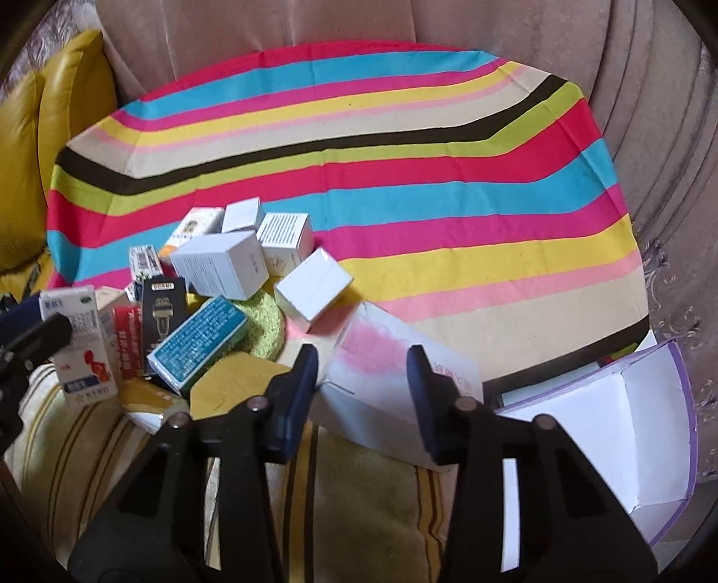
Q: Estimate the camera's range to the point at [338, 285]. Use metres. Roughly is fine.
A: 0.18
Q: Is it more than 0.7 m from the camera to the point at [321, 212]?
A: Nope
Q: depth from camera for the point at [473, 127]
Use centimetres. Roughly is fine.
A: 38
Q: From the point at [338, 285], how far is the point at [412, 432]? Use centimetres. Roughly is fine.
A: 11
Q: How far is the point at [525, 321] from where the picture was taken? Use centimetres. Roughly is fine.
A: 20
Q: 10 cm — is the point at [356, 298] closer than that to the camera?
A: Nope
